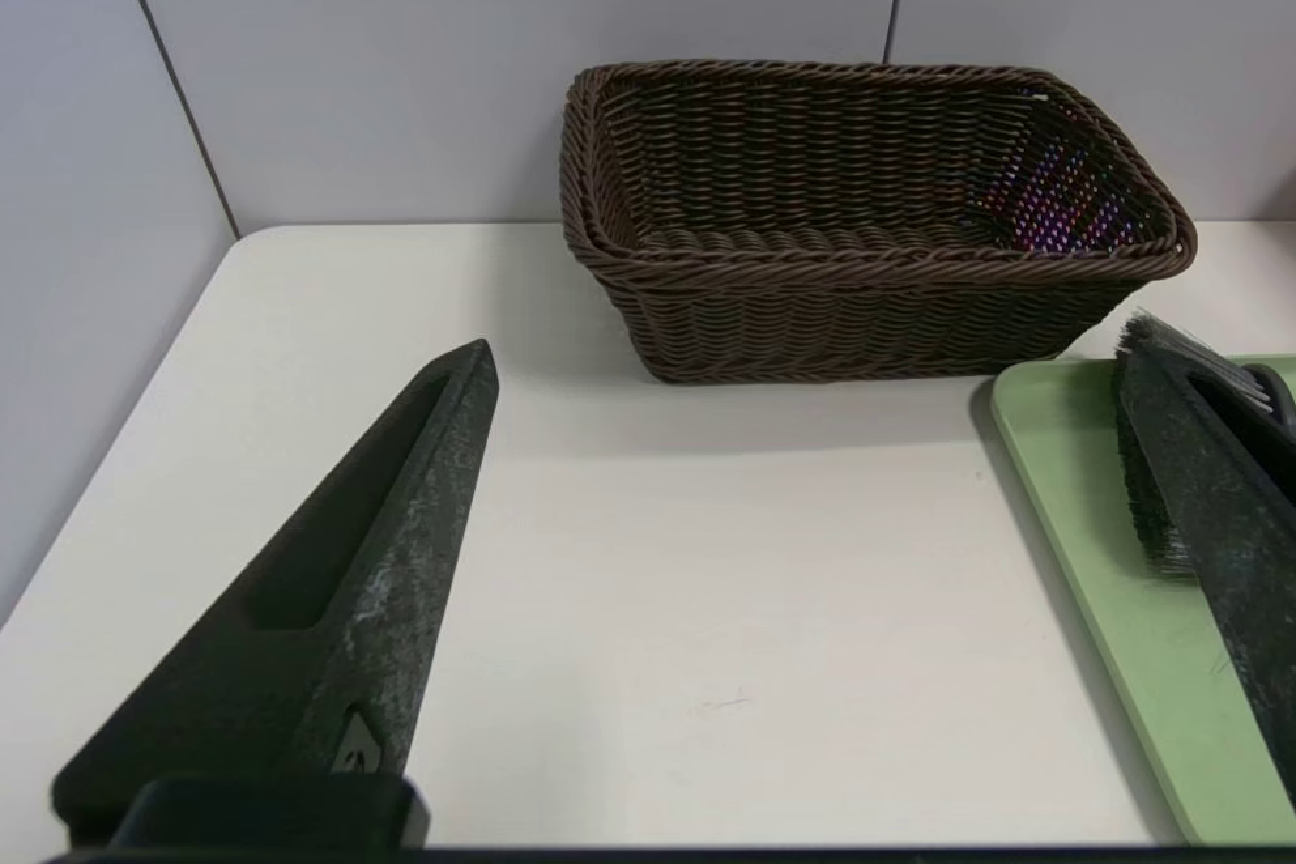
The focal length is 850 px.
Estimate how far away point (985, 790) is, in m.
0.298
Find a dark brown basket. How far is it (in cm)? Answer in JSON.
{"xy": [855, 221], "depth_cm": 54.7}
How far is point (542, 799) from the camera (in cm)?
29.0
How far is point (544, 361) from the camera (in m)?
0.449
